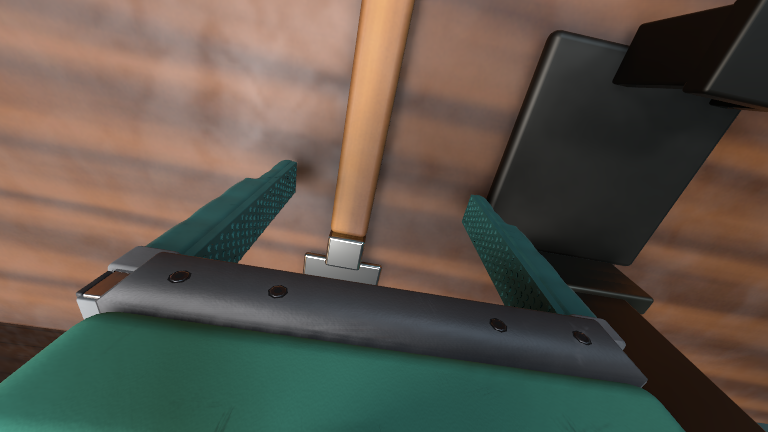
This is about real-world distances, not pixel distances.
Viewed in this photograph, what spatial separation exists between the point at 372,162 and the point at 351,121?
3.1cm

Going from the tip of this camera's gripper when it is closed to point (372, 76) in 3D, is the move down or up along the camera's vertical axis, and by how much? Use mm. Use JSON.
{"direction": "up", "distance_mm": 69}

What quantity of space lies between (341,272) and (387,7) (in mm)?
197

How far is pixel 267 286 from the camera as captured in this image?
0.07m

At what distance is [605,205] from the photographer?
8.30 inches

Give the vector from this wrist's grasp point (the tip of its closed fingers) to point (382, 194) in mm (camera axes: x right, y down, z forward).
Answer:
(-1, 0, 15)

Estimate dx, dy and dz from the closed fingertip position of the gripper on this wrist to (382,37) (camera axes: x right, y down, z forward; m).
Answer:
(0.000, -0.088, -0.045)

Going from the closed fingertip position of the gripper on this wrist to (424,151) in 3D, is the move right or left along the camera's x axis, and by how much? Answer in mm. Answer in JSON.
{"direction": "right", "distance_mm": 31}

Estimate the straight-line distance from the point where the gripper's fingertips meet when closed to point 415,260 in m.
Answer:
0.08

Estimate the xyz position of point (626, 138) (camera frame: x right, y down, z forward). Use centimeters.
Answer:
(16.5, -5.3, 18.9)

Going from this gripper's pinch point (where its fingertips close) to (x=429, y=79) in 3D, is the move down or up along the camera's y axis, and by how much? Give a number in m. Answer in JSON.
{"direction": "up", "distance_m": 0.074}

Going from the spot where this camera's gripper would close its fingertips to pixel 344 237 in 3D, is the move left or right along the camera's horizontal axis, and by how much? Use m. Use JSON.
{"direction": "left", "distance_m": 0.031}

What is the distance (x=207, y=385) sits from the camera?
4.7 centimetres

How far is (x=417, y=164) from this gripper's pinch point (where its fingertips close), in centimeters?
3.4

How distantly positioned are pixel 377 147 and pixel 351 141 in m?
0.02

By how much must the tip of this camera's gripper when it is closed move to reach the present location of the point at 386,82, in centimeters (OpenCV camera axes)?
(0.2, -6.6, -3.4)

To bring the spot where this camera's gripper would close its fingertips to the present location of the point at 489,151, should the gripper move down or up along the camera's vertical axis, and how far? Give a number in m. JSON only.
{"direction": "up", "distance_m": 0.031}

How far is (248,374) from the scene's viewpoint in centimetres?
5.0

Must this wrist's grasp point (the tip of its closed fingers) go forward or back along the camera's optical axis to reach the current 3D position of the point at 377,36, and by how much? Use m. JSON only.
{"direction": "back", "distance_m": 0.045}

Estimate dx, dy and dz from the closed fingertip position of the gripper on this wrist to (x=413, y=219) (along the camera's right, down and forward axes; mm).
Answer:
(25, 20, 24)
